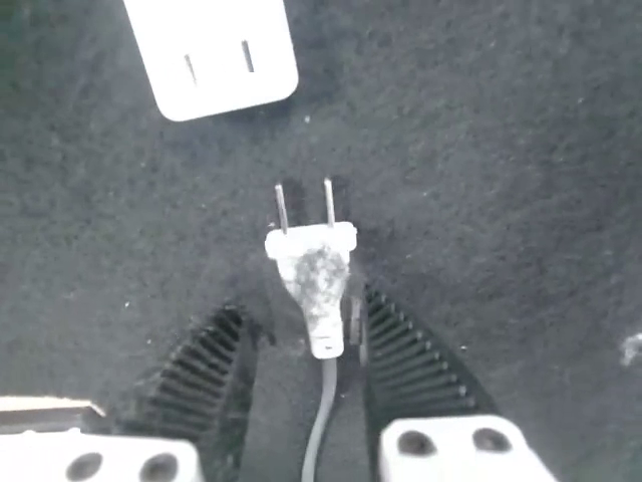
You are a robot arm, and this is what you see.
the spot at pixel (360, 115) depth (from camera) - 5 in
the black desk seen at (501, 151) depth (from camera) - 5 in
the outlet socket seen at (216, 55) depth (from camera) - 4 in
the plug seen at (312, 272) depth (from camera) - 5 in
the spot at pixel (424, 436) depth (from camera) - 3 in
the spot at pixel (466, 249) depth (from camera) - 5 in
